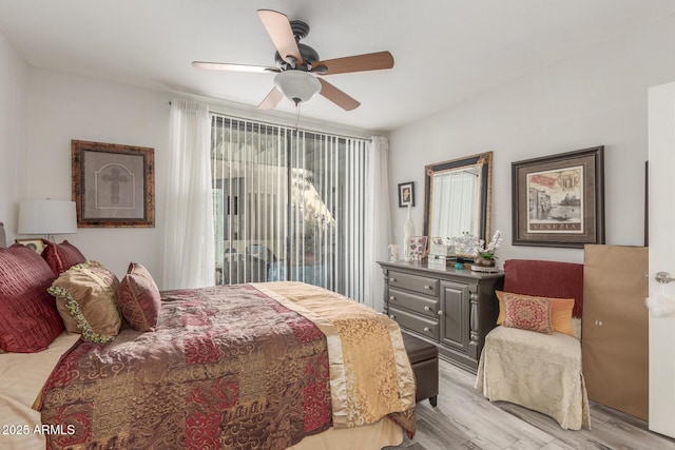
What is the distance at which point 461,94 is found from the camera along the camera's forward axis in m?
3.45

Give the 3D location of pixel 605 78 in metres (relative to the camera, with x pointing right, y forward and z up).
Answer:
(2.05, 2.50, 1.12)

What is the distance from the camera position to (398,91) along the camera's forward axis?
336cm

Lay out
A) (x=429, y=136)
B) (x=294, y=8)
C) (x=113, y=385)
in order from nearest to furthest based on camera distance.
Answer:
(x=113, y=385), (x=294, y=8), (x=429, y=136)

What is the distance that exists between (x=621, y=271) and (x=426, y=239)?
76.3 inches

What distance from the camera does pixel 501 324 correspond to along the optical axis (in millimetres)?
2686

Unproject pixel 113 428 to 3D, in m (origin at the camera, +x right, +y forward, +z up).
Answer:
(-0.89, 1.31, -0.81)

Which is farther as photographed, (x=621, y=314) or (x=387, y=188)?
(x=387, y=188)

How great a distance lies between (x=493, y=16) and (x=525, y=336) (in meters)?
2.22

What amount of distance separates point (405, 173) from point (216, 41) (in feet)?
9.27

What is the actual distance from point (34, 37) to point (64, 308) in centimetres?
222

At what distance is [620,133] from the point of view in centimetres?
243

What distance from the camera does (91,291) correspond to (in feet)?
5.19

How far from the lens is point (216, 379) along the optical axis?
1487 mm

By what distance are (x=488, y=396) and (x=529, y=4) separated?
267 cm

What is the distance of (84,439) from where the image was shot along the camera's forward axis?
4.16 ft

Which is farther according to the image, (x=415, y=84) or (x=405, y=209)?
(x=405, y=209)

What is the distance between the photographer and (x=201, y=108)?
3439 mm

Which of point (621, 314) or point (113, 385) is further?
point (621, 314)

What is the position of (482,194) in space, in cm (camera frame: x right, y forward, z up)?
(152, 345, 32)

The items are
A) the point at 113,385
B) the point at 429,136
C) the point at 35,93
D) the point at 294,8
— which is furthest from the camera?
the point at 429,136

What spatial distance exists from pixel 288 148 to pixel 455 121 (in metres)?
2.00

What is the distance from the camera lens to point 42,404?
1.24 m
